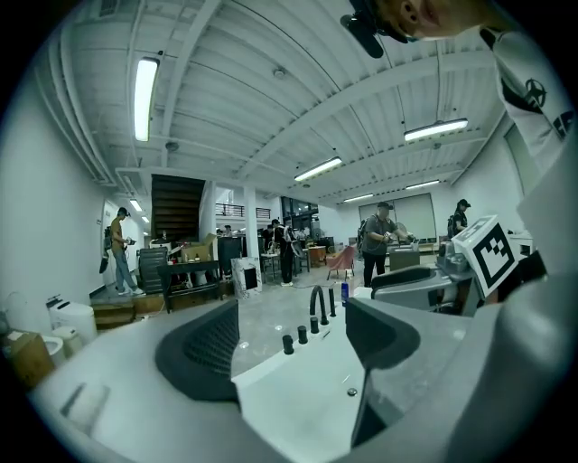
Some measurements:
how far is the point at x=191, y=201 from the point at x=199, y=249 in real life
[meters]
approx. 1.69 m
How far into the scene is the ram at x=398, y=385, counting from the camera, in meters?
I don't see the ram anywhere in the frame.
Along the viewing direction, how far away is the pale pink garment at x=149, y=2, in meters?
I don't see the pale pink garment anywhere in the frame.
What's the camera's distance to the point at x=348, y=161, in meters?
approx. 2.95 m
